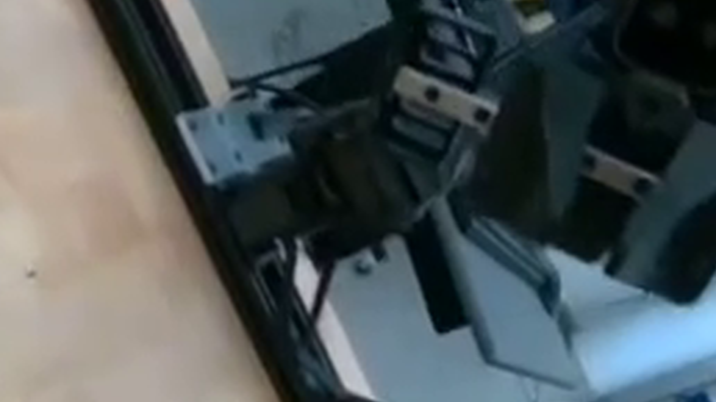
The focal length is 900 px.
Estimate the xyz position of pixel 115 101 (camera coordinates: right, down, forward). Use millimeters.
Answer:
(-152, -62, 560)

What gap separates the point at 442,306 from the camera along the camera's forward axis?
3.424ft

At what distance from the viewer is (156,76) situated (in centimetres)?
60.0

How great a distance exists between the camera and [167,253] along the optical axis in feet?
1.78

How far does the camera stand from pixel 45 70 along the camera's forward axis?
499mm

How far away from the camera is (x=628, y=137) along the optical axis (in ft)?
1.07

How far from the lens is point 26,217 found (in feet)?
1.40

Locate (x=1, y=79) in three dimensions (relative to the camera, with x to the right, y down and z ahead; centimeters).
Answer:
(-18.3, -6.2, 45.6)

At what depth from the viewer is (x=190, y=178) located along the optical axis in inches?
23.58

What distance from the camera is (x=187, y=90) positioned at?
63.8 centimetres

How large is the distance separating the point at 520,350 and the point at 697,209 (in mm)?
848

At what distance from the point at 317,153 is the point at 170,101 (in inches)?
4.12

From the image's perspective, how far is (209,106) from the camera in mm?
641

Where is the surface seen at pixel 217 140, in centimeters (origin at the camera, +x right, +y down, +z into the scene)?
(-9.8, -4.1, 62.4)
